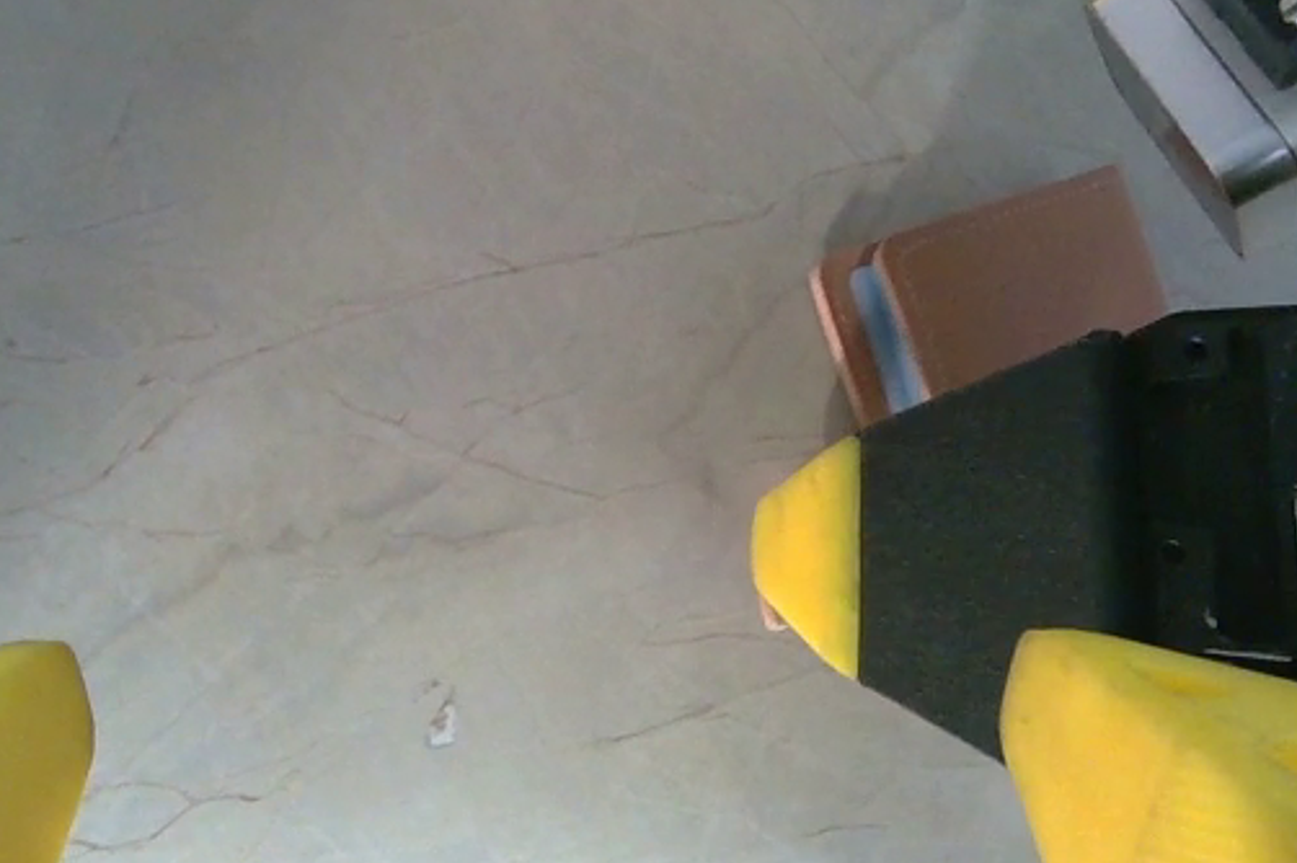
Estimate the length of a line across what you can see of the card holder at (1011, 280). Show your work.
Real span ≈ 7.4 cm
Edge pixels: (830, 345), (1143, 232)
Apparent span = √((1143 - 830)² + (345 - 232)²) = 333 px
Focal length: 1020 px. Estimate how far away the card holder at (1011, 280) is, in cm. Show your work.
Distance = focal length × real span / apparent span = 1020 × 7.4 / 333 = 22.7 cm
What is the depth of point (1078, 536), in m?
0.126
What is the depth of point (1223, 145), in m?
0.140
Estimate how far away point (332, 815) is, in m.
0.195
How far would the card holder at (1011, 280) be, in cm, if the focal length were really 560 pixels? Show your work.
Distance = focal length × real span / apparent span = 560 × 7.4 / 333 = 12.4 cm
